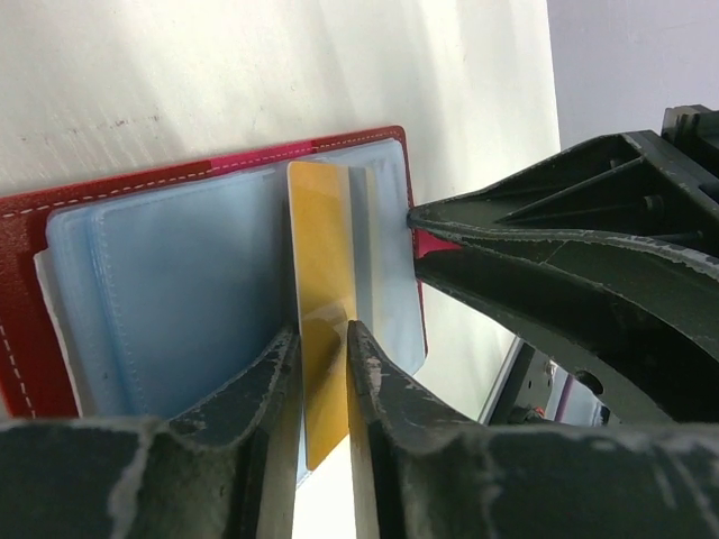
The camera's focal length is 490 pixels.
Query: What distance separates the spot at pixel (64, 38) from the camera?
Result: About 0.092 meters.
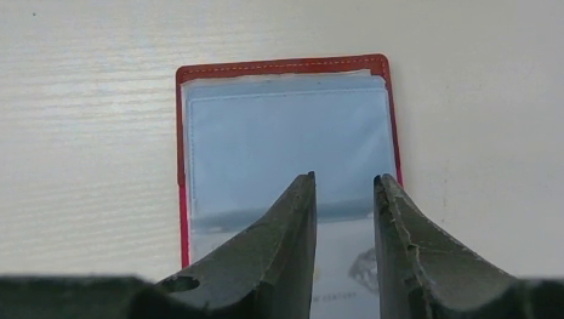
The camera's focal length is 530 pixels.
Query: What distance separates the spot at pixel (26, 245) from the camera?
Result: About 0.244 meters.
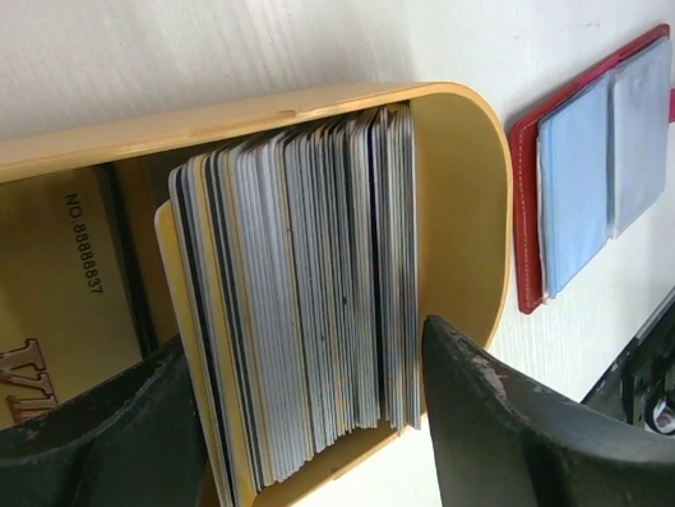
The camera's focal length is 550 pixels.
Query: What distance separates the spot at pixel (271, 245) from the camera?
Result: About 0.124 meters.
